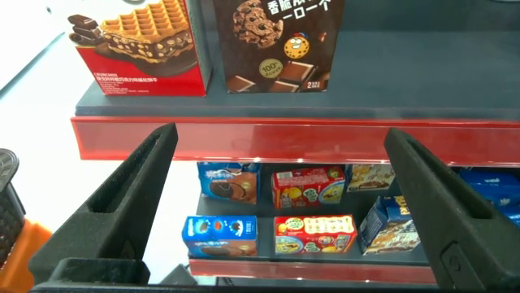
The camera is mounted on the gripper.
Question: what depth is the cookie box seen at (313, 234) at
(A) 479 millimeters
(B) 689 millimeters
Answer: A

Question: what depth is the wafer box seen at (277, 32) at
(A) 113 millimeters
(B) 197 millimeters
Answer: B

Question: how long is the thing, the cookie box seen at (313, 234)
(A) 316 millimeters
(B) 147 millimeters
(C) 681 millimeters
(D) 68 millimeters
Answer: B

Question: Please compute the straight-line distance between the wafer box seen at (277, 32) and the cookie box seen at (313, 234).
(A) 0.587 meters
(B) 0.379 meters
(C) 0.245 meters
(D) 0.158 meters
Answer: B

